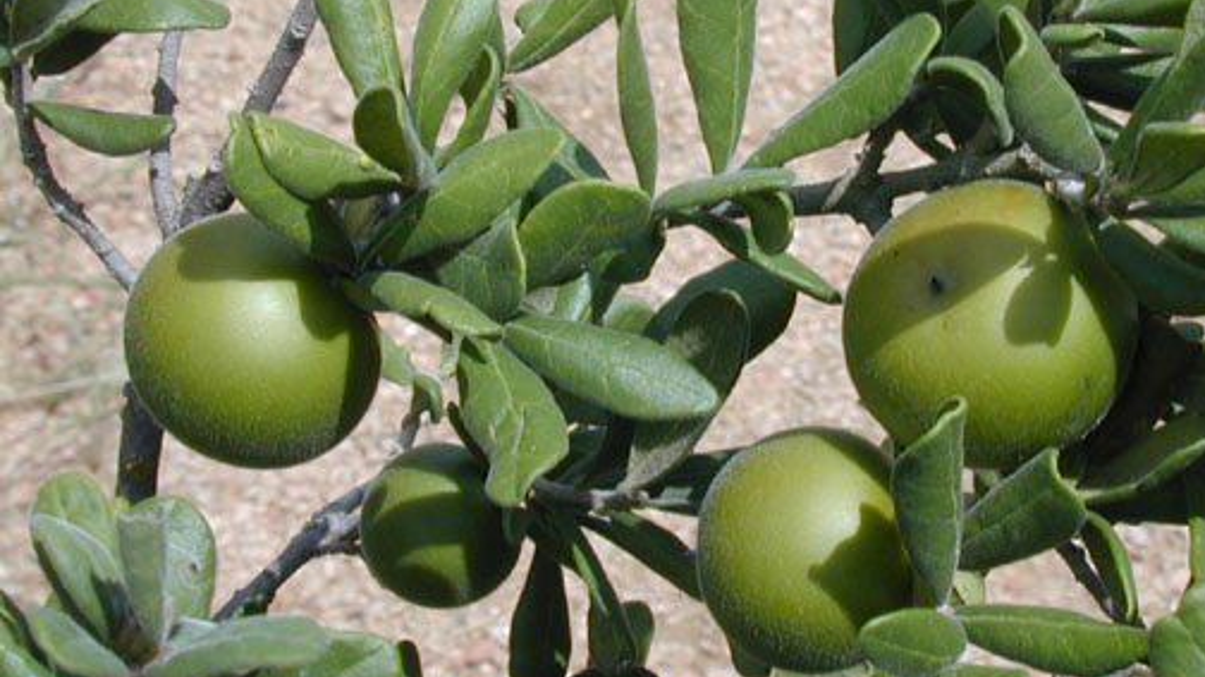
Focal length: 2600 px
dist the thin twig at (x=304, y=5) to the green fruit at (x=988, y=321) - 8.6 centimetres
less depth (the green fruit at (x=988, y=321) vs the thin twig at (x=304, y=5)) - The green fruit
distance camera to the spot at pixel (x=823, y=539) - 21.8 centimetres
